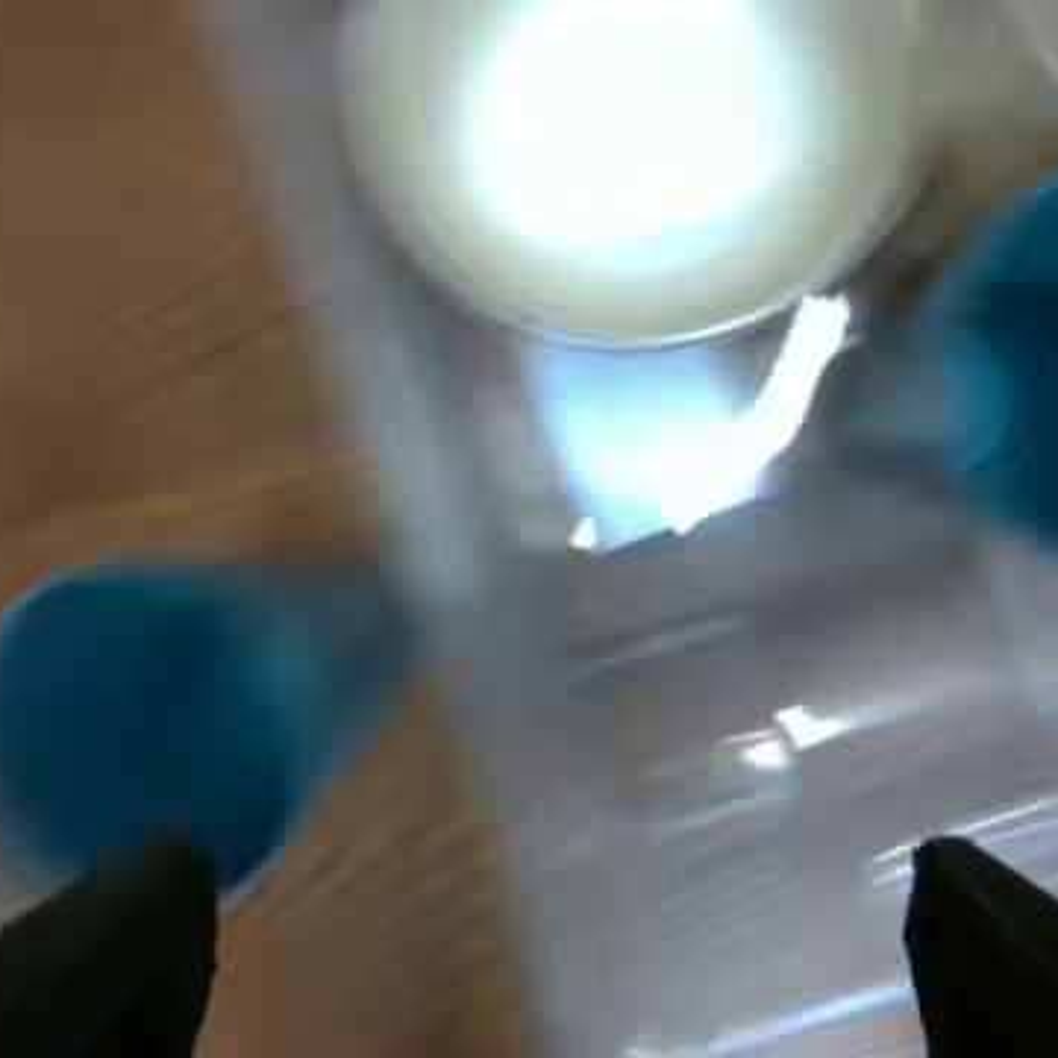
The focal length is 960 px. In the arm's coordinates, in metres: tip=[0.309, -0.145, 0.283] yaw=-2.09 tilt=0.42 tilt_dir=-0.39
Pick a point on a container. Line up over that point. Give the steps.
Container: pixel (786, 677)
Going straight down, the gripper lands at: (611, 588)
Error right in the picture ≈ 0.070 m
Error up in the picture ≈ -0.035 m
Picture right, in the arm's axes = (cos(yaw), sin(yaw)) = (cos(-2.09), sin(-2.09)) = (-0.496, -0.868)
Picture up, in the arm's axes = (-sin(yaw), cos(yaw)) = (0.868, -0.496)
Move = error right · picture right + error up · picture up = 0.070 · (-0.496, -0.868) + (-0.035) · (0.868, -0.496) = (-0.065, -0.043) m
New position = tip + move = (0.309, -0.145) + (-0.065, -0.043) = (0.244, -0.188) m
Length of the move = √((-0.065)² + (-0.043)²) = 0.078 m
Lined up before the move (within 0.02 m)? 0.078 ≥ 0.02, so no
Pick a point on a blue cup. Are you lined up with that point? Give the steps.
Blue cup: pixel (107, 700)
Going straight down, the gripper lands at: (611, 588)
Error right in the picture ≈ -0.153 m
Error up in the picture ≈ -0.028 m
Picture right, in the arm's axes = (cos(yaw), sin(yaw)) = (cos(-2.09), sin(-2.09)) = (-0.496, -0.868)
Picture up, in the arm's axes = (-sin(yaw), cos(yaw)) = (0.868, -0.496)
Move = error right · picture right + error up · picture up = -0.153 · (-0.496, -0.868) + (-0.028) · (0.868, -0.496) = (0.052, 0.147) m
New position = tip + move = (0.309, -0.145) + (0.052, 0.147) = (0.361, 0.002) m
Length of the move = √(0.052² + 0.147²) = 0.156 m
Lined up (within 0.02 m)? 0.156 ≥ 0.02, so no
